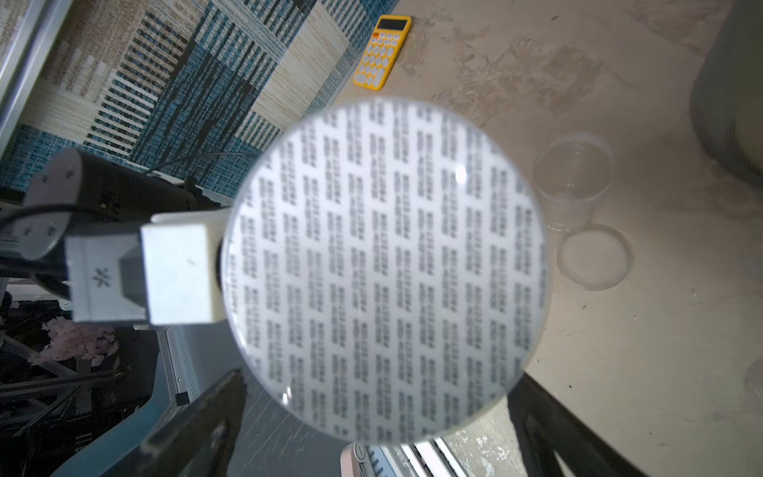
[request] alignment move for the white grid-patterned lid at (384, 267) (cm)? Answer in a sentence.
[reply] In the wrist camera view, aligning the jaws with the white grid-patterned lid at (384, 267) takes a move of 0.1 cm right and 5.2 cm up.
